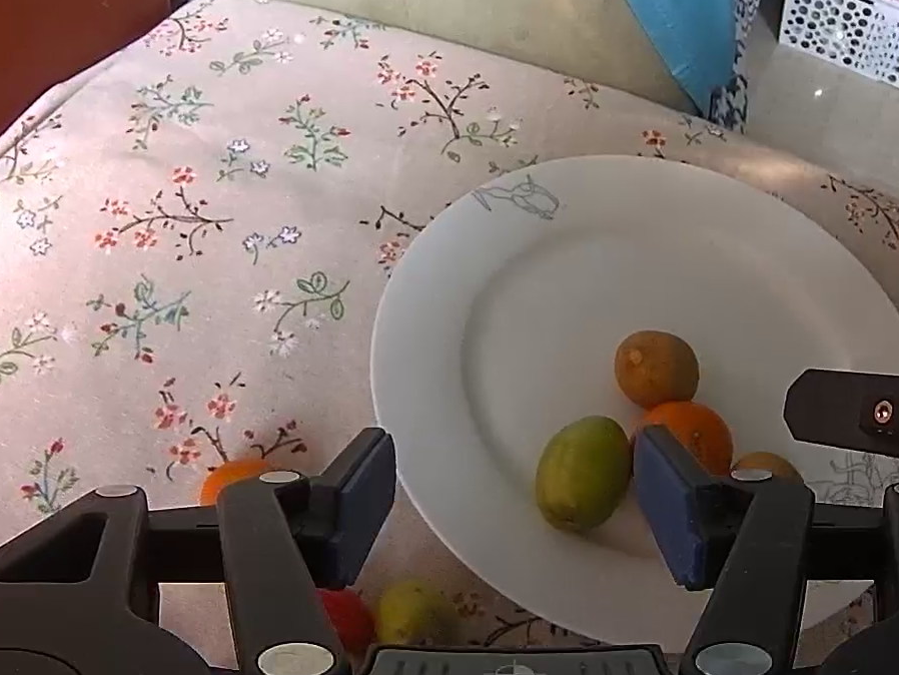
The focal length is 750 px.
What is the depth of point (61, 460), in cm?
21.4
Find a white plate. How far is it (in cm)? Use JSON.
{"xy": [507, 310], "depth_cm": 27.4}
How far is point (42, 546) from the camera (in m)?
0.075
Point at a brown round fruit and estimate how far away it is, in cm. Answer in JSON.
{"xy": [657, 369], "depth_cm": 23.6}
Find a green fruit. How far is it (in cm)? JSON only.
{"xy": [585, 469], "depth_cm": 20.8}
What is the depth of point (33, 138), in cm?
31.2
